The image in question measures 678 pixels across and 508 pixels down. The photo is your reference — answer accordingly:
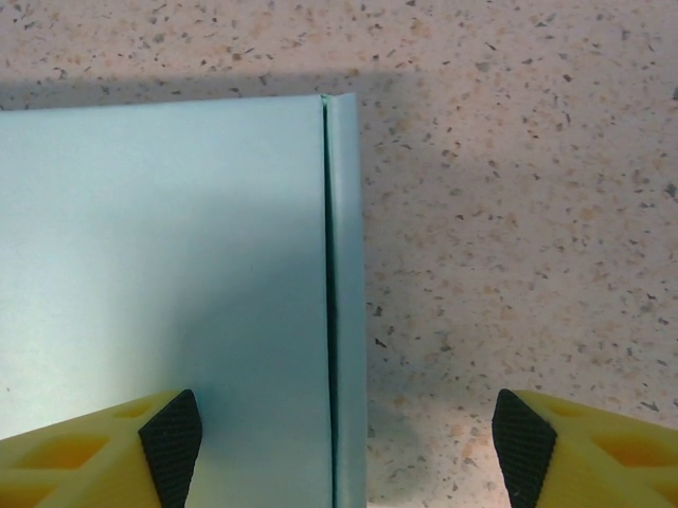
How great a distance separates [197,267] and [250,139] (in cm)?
3.4

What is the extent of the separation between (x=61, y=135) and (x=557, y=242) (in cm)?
14.5

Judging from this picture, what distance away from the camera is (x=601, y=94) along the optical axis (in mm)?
133

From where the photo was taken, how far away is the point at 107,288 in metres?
0.10

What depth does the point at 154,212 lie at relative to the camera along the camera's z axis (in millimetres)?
102

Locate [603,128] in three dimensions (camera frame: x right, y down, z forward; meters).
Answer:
(0.085, -0.042, 0.133)

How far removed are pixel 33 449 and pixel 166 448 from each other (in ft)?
0.07

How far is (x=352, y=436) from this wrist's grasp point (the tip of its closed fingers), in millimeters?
12

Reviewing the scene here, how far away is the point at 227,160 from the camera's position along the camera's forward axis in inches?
4.03

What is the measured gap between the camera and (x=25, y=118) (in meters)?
0.10

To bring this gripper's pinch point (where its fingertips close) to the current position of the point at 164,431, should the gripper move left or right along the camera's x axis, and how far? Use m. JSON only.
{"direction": "left", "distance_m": 0.034}

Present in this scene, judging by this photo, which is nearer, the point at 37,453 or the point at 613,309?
the point at 37,453

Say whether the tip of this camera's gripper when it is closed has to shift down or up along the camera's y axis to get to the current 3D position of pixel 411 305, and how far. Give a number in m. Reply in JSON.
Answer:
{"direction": "up", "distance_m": 0.019}

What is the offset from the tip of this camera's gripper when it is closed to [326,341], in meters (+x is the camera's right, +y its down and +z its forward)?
(-0.005, -0.015, 0.007)

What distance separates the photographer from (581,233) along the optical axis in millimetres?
132

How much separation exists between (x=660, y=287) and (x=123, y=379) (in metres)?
0.16

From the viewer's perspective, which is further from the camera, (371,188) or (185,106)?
(371,188)

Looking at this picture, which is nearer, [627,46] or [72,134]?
[72,134]

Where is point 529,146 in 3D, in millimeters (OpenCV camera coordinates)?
(61, -36, 134)

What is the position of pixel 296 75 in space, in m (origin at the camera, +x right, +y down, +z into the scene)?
(-0.015, -0.062, 0.140)

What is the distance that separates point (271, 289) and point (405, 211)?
2.22 inches

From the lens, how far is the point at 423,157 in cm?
13.6

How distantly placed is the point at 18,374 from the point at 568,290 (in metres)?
0.16

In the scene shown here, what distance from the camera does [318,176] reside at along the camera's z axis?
0.10 metres

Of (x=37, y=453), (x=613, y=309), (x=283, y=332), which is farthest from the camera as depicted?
(x=613, y=309)

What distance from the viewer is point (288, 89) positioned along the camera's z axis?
140mm

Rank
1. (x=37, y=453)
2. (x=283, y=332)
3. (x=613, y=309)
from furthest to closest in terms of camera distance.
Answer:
(x=613, y=309) > (x=283, y=332) > (x=37, y=453)
